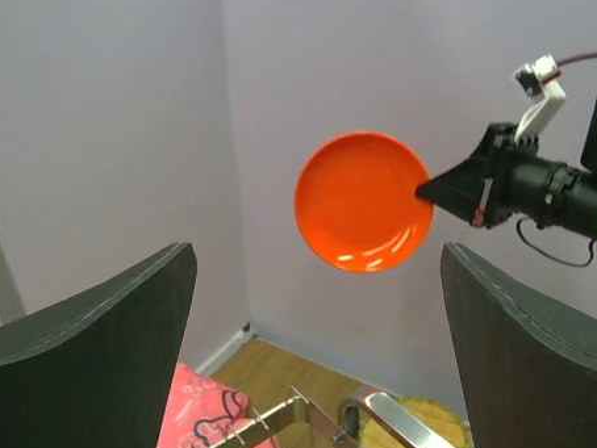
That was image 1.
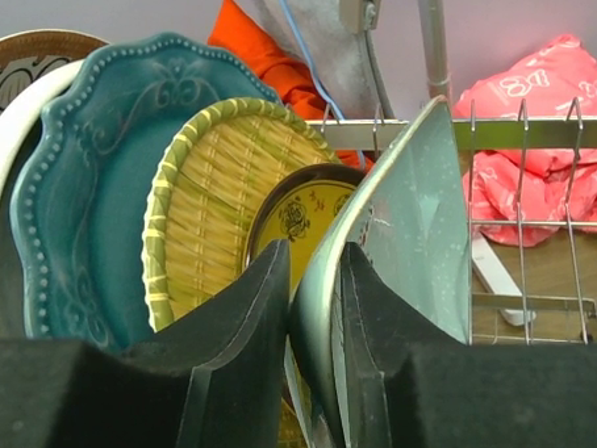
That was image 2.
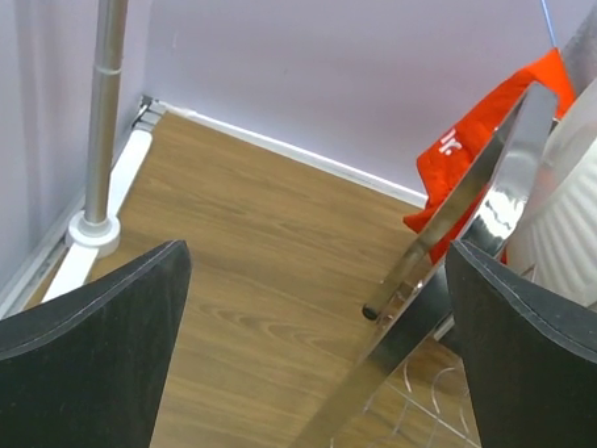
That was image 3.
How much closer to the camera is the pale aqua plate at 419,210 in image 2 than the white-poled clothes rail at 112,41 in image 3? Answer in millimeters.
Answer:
191 mm.
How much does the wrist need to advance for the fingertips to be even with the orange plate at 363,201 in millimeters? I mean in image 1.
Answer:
270 mm.
